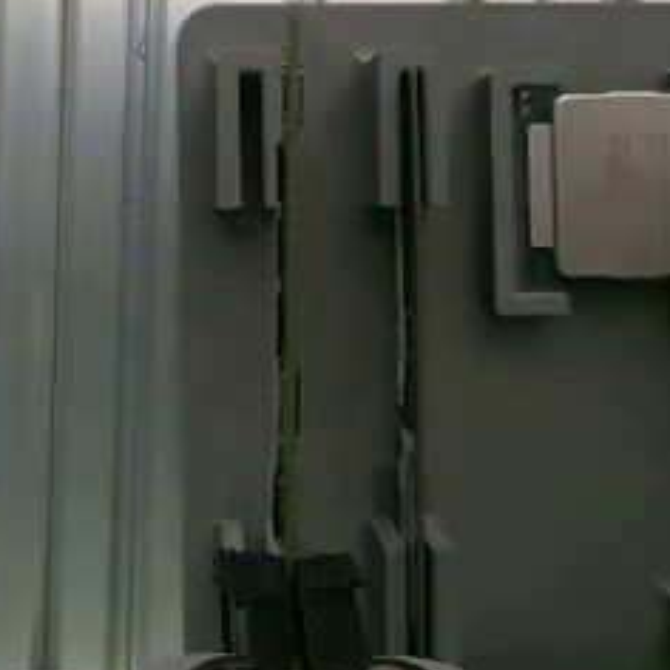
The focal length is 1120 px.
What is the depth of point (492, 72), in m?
0.264
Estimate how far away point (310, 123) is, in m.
0.271
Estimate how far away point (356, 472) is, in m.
0.266
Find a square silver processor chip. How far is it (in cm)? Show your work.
Pixel: (637, 183)
Edge pixels: (631, 95), (631, 276)
Size in pixels = 276 − 95 = 181 px
Real size ≈ 4.2 cm
Distance from the camera = focal length × real size ÷ size in pixels = 1120 × 4.2 ÷ 181 = 26.0 cm
